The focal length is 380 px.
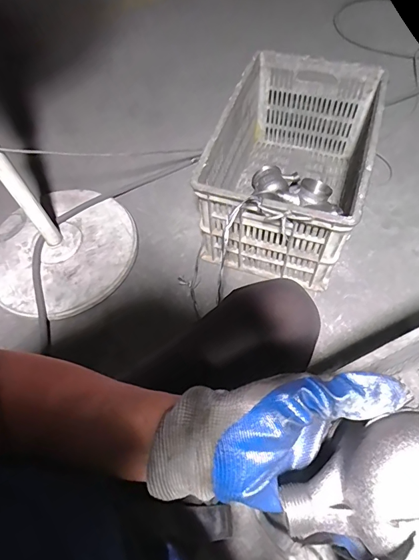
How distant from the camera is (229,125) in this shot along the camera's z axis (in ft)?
2.650

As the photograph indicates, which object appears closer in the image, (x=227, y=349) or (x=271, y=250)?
(x=227, y=349)

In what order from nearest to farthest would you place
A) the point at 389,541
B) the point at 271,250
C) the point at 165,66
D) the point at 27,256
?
the point at 389,541
the point at 271,250
the point at 27,256
the point at 165,66

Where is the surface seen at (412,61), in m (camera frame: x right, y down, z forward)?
(0.647, -0.694, 1.211)

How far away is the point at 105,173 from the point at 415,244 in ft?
2.699

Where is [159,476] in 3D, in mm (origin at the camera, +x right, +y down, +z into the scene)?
(-31, 122, 236)

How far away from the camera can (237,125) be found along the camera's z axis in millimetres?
874

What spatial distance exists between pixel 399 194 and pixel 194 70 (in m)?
0.730

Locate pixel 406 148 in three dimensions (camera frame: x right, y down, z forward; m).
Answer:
(0.542, -0.360, 1.045)

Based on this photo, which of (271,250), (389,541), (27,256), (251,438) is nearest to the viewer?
(389,541)

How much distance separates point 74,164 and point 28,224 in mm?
204

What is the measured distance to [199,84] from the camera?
1227mm

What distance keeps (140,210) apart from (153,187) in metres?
0.080

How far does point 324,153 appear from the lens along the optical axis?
1037 mm

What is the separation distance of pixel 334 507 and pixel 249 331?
0.210 m

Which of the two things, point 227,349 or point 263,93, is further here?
point 263,93

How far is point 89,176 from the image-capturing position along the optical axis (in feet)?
3.405

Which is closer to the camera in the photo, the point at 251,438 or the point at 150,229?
the point at 251,438

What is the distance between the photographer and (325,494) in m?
0.208

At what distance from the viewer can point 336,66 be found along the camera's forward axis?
2.823 ft

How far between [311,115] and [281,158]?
13.4 cm

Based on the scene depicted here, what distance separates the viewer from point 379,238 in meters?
0.932

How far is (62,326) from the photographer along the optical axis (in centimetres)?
86.9
